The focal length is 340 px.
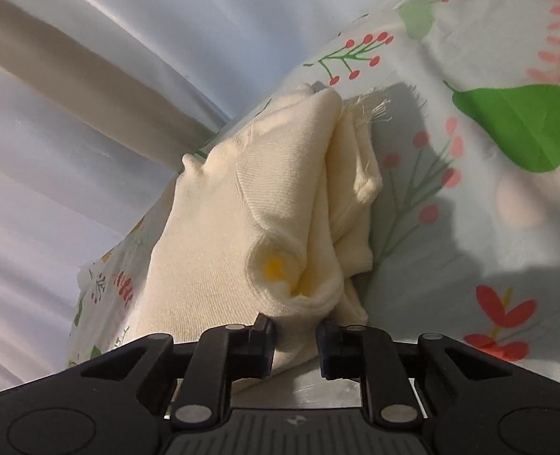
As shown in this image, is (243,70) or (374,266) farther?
(243,70)

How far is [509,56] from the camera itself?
16.0 centimetres

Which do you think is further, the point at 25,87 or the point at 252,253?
the point at 25,87

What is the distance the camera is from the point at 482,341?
0.118 metres

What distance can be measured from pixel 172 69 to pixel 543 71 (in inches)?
17.26

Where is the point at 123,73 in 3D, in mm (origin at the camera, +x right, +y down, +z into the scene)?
(-225, -219, 427)

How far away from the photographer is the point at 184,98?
47.0 centimetres

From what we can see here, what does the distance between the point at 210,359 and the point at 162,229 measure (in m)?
0.408

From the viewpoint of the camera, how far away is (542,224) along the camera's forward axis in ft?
0.373

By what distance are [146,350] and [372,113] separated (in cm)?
19.2

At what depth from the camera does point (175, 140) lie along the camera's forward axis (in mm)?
524

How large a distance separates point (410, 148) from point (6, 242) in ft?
2.830

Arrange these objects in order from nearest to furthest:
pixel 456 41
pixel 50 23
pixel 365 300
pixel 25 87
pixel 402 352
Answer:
1. pixel 402 352
2. pixel 365 300
3. pixel 456 41
4. pixel 50 23
5. pixel 25 87

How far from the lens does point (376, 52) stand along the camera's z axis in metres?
0.271

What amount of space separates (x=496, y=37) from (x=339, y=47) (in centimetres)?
18.0

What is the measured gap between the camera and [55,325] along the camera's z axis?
2.605ft

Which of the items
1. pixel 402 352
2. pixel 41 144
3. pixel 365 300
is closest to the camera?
pixel 402 352

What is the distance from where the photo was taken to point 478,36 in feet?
0.607

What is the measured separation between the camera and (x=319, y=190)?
0.583 feet

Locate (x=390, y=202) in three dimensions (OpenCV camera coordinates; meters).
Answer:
(0.062, -0.014, 0.189)

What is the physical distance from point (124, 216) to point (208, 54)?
0.363 meters

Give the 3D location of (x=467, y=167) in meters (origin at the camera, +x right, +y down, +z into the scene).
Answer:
(0.095, -0.031, 0.157)

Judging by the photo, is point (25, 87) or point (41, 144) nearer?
point (25, 87)
